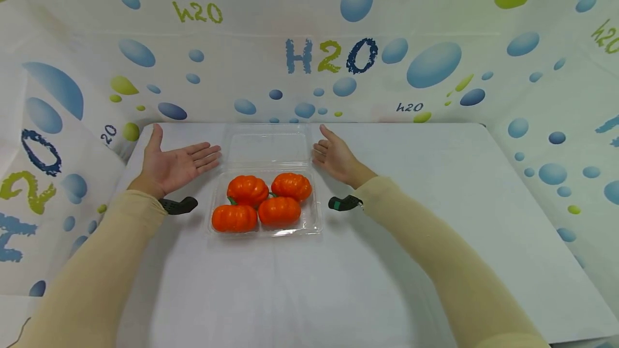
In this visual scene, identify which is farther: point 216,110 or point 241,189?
point 216,110

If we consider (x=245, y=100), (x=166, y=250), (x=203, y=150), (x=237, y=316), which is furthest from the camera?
(x=245, y=100)

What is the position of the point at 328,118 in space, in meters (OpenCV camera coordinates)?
(0.035, -0.176, 0.676)

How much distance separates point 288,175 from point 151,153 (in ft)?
0.82

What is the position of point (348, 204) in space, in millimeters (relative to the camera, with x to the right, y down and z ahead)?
(59, 63, 421)

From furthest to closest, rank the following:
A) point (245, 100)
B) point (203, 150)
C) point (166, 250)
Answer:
1. point (245, 100)
2. point (203, 150)
3. point (166, 250)

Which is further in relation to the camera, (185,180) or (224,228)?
(185,180)

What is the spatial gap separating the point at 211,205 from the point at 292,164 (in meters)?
0.23

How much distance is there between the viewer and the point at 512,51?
0.57m

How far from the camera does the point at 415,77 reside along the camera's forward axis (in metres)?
0.58

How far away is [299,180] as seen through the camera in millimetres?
470

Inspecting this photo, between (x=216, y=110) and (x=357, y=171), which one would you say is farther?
(x=216, y=110)

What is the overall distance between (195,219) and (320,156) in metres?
0.31

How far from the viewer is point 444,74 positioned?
0.59m

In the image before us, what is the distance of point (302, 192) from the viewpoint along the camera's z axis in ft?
1.55

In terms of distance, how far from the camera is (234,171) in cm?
56.8

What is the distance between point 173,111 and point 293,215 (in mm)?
452

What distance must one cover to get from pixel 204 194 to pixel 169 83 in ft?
0.96

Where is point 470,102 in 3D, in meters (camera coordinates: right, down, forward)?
(0.480, -0.245, 0.721)

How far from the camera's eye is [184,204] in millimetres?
419

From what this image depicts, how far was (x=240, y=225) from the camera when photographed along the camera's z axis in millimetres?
411

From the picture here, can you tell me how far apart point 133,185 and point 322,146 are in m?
0.38

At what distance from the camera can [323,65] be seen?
51.2cm
